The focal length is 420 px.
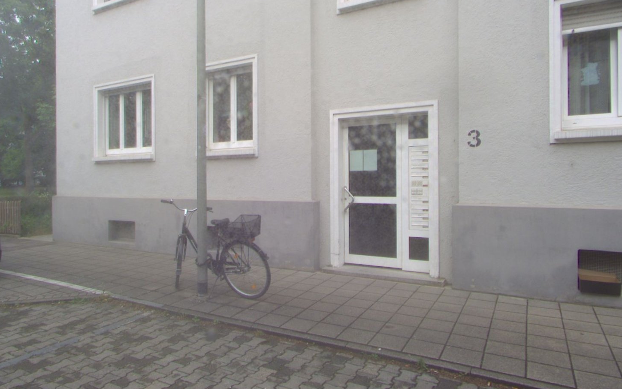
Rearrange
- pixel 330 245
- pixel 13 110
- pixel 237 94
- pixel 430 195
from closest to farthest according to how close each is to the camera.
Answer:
pixel 430 195, pixel 330 245, pixel 237 94, pixel 13 110

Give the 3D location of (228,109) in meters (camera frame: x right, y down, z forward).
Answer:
(-1.56, -1.54, 7.77)

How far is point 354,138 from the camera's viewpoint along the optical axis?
255 inches

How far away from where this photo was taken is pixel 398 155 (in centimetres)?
614

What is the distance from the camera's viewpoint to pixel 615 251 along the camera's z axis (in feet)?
15.6

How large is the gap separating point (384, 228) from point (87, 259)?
17.0 ft

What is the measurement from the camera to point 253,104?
6.86 m

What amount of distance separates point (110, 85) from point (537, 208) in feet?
25.9

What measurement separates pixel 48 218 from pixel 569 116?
1227cm

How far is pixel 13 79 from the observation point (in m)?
22.0

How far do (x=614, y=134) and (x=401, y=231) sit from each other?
2.63 meters

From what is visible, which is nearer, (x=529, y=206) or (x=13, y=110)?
(x=529, y=206)

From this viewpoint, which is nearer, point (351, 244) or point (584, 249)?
point (584, 249)

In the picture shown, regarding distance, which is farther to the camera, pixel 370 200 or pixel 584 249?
pixel 370 200

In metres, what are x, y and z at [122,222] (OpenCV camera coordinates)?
(-3.97, 0.58, 8.60)

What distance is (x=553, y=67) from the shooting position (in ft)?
16.4

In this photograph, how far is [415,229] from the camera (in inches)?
239

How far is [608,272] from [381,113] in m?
3.15

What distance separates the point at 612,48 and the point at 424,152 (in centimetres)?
230

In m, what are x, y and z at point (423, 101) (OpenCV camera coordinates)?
(1.50, -1.21, 5.77)

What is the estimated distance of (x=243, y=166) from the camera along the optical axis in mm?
6948

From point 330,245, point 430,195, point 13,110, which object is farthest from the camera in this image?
point 13,110

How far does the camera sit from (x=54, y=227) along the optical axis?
437 inches
